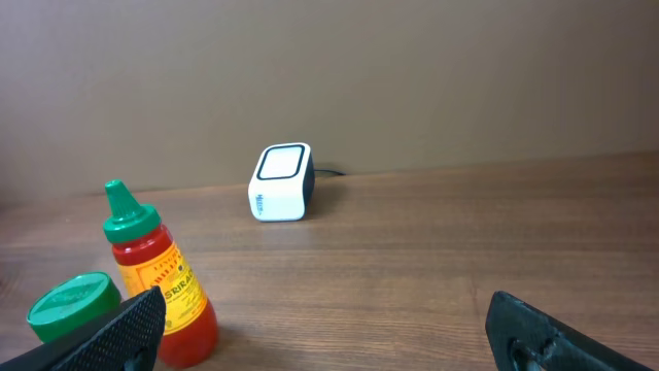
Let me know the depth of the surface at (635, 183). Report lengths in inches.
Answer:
~18.0in.
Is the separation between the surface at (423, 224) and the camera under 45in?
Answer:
Yep.
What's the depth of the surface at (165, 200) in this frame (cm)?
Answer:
~68.1cm.
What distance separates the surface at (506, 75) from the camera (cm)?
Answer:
~51.7cm.
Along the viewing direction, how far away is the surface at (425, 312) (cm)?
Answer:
~32.0cm.
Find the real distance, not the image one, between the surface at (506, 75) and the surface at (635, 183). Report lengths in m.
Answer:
~0.232m.
